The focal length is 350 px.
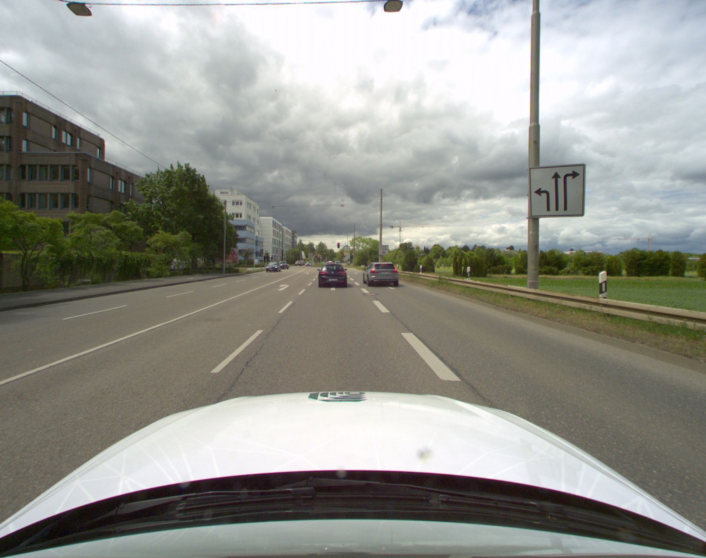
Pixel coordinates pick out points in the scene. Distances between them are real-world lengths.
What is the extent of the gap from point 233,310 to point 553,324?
8.72 m

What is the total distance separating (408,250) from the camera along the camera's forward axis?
73.7 m

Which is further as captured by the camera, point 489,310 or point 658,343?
point 489,310

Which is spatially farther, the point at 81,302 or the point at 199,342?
the point at 81,302

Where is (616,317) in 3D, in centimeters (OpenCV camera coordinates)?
(520, 74, 726)

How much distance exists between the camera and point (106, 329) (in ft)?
25.4

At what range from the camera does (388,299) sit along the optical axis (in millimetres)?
13794

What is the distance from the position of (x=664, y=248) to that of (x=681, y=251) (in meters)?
3.65

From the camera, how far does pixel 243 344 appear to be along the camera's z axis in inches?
257

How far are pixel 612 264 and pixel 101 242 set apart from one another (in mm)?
86839

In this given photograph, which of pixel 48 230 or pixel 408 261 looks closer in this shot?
pixel 48 230

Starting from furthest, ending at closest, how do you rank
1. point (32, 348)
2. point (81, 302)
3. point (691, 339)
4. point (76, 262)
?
1. point (76, 262)
2. point (81, 302)
3. point (32, 348)
4. point (691, 339)

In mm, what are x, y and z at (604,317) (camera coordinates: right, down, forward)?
(5036, 744, 7344)

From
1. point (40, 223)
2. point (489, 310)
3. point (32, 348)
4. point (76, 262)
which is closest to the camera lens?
point (32, 348)

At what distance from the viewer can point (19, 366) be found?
16.1 ft

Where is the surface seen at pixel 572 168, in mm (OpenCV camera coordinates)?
(6304, -3152, 10252)

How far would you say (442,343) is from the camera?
6590mm

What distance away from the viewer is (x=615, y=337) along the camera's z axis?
6337 millimetres

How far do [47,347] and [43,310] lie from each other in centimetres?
698

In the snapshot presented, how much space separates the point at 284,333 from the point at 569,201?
896cm

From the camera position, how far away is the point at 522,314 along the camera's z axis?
30.3ft

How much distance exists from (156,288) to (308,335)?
1741cm

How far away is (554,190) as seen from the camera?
34.0ft
